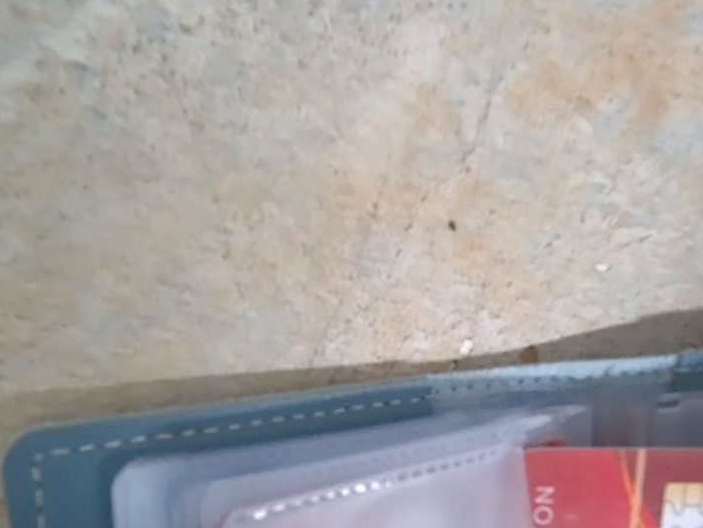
Question: Estimate the distance from the camera to the surface at x=410, y=10.
(a) 9.9 centimeters (b) 38.4 centimeters (c) 19.5 centimeters (d) 5.0 centimeters
Answer: (a)

Question: Figure out whether the surface at x=660, y=239 or the surface at x=274, y=437 is nearer the camera.
(a) the surface at x=660, y=239 (b) the surface at x=274, y=437
Answer: (b)

Question: how far away is the surface at x=115, y=360 from the surface at x=637, y=212
(a) 16.5 centimeters (b) 2.3 centimeters (c) 4.5 centimeters (d) 8.6 centimeters
Answer: (d)

Question: So is the surface at x=115, y=360 further from the camera than 12 centimeters, would you say?
(a) No (b) Yes
Answer: (a)

Question: How much distance separates the camera from the surface at x=637, y=212?
(a) 11.5 centimeters (b) 20.8 centimeters (c) 6.4 centimeters
Answer: (a)

